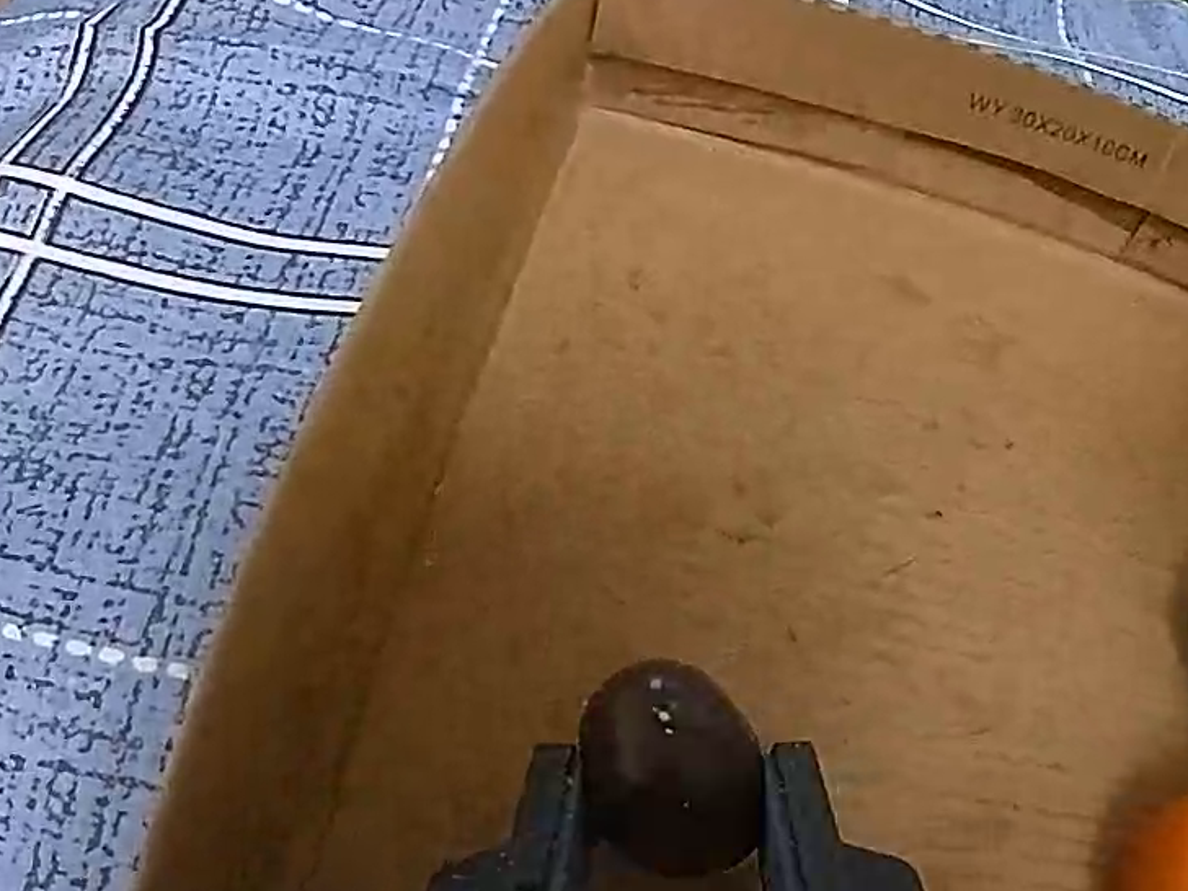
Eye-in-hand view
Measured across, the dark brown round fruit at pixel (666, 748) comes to 2 cm.
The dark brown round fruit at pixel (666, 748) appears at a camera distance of 11 cm.
